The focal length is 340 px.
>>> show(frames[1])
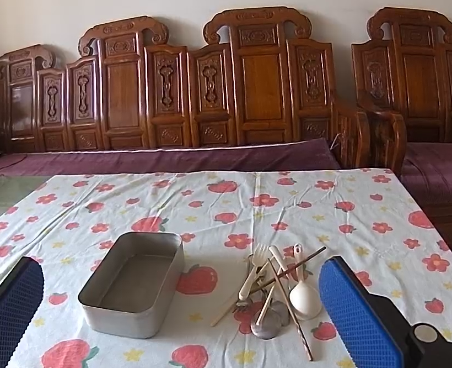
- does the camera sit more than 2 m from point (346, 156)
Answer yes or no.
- No
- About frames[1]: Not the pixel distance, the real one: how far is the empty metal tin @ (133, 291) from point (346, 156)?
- Around 0.958 m
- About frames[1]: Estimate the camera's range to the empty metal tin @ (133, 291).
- Around 0.540 m
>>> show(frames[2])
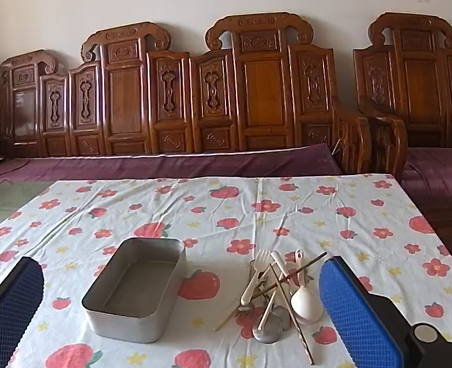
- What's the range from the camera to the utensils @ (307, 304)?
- Around 0.483 m
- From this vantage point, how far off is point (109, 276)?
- Around 0.547 m
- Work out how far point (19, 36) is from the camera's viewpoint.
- Around 1.702 m
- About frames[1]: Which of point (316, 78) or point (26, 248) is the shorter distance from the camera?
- Point (26, 248)
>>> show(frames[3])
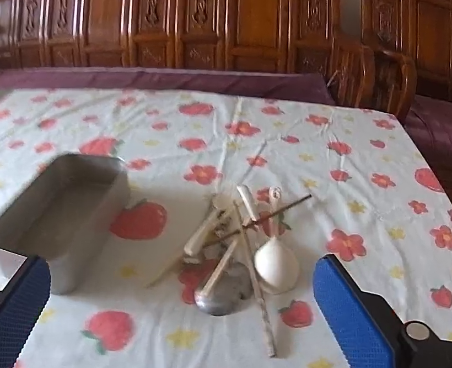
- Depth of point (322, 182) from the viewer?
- Around 0.531 m
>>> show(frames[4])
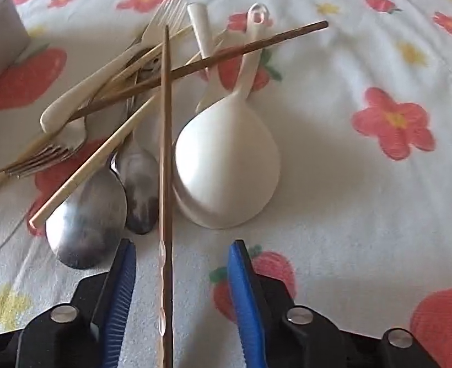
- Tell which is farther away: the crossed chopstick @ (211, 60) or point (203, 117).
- The crossed chopstick @ (211, 60)
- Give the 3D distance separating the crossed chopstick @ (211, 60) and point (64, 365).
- Around 0.190 m
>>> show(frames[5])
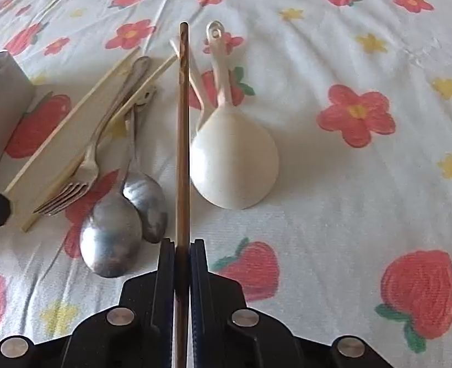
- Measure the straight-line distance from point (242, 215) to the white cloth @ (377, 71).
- Around 0.158 m
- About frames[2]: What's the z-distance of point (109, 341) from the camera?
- Around 0.446 m
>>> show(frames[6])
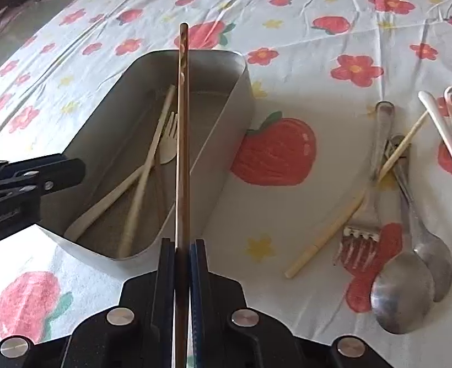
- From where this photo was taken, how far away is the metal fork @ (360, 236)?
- Around 0.225 m
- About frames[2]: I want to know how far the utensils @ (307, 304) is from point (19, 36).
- Around 2.169 m
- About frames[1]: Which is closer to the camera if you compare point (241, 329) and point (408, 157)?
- Point (241, 329)
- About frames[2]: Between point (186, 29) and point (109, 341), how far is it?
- Around 1.533 m
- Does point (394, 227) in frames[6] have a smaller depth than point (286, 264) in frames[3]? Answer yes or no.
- Yes
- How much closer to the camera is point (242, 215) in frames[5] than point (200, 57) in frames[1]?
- 1.380 m
